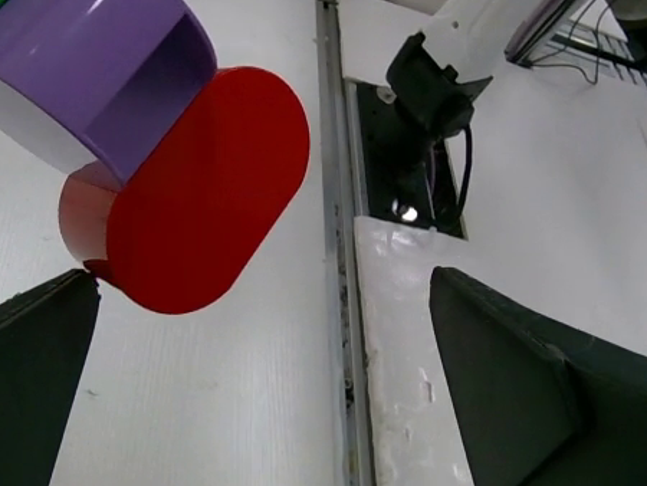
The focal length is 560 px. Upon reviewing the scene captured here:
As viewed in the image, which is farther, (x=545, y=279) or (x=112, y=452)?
(x=545, y=279)

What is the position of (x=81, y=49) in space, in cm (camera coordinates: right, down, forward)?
(-4.3, -3.4, 9.5)

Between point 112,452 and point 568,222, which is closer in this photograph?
point 112,452

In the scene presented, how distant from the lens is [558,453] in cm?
8.5

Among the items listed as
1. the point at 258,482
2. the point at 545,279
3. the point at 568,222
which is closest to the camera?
the point at 258,482

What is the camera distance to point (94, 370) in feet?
1.271

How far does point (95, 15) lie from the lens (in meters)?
0.095

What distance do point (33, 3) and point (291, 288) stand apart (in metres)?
0.408

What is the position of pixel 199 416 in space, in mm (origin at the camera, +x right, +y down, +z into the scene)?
(-90, 124, 403)

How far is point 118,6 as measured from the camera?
97 mm

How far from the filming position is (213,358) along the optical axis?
0.429 metres

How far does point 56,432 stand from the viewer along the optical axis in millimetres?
124

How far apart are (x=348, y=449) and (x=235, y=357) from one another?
11.1 centimetres

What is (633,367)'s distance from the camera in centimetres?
8.4

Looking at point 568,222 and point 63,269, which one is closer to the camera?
point 63,269

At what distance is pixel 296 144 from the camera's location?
0.453ft

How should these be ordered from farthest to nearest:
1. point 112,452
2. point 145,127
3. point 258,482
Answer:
point 258,482, point 112,452, point 145,127

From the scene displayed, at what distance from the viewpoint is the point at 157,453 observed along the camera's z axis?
0.378 m

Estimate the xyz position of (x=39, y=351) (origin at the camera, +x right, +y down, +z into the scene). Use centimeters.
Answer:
(-6.0, 2.3, 11.4)

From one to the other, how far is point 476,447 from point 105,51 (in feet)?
0.351

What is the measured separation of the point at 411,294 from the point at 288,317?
130mm

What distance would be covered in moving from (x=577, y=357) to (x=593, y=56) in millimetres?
1029

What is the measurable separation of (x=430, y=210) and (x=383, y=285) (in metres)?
0.122
